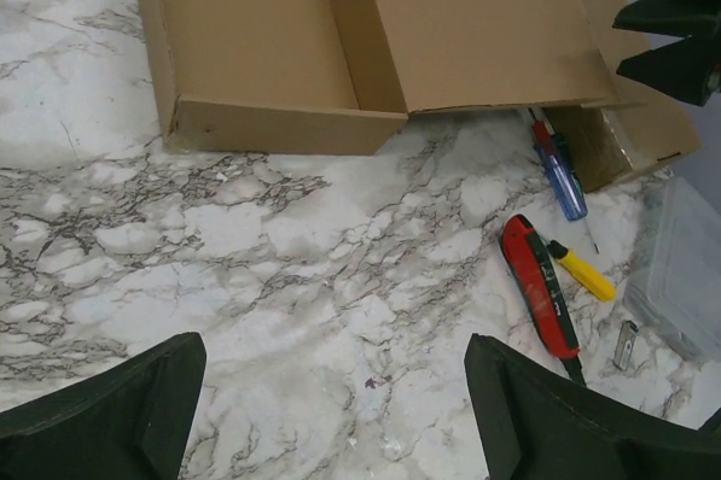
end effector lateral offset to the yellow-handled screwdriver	right 26.1 centimetres
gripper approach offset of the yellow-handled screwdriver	25.0 centimetres
